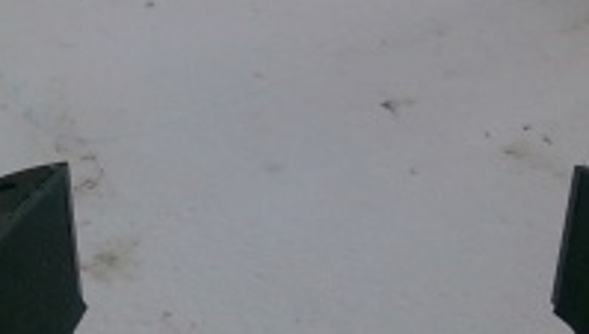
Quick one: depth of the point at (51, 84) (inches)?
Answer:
10.6 in
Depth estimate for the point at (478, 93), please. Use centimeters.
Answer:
26.4 cm
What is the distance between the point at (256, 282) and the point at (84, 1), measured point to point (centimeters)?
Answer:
23.4 cm
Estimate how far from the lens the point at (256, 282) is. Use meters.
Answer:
0.176 m
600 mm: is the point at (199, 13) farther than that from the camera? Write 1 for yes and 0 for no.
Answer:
0
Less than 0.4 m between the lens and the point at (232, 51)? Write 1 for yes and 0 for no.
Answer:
1
